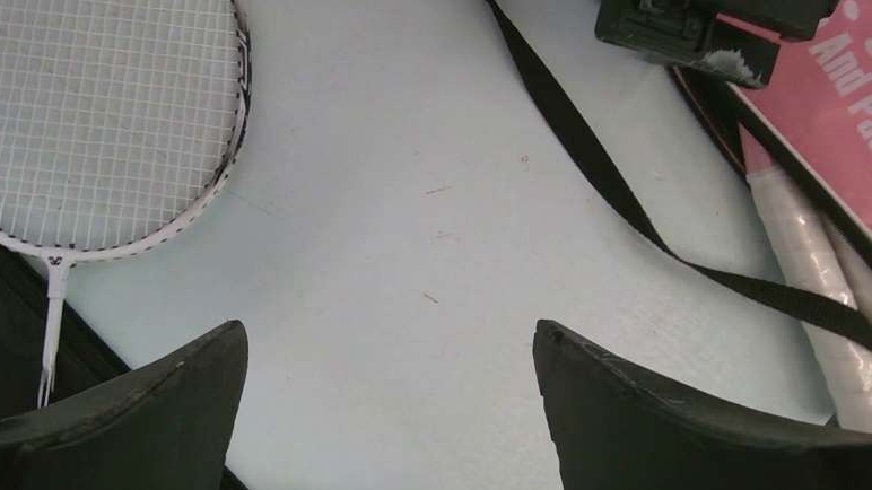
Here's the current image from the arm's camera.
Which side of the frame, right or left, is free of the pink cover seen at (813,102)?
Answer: Left.
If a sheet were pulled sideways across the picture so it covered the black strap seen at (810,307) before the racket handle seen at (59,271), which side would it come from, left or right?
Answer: Right.
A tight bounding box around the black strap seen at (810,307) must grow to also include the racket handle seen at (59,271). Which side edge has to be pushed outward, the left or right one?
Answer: Left.
